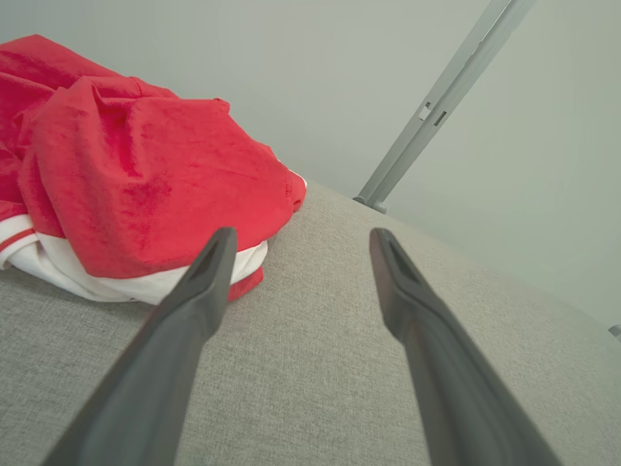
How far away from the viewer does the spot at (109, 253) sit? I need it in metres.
Approximately 0.164 m.
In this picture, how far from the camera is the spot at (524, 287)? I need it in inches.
Approximately 22.3 in.
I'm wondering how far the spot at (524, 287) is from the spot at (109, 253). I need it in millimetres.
Approximately 614 mm.
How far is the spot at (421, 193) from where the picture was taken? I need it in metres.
Approximately 0.848 m.
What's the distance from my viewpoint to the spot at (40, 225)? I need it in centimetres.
Approximately 16.7 cm.
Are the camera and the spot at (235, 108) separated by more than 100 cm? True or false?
False.
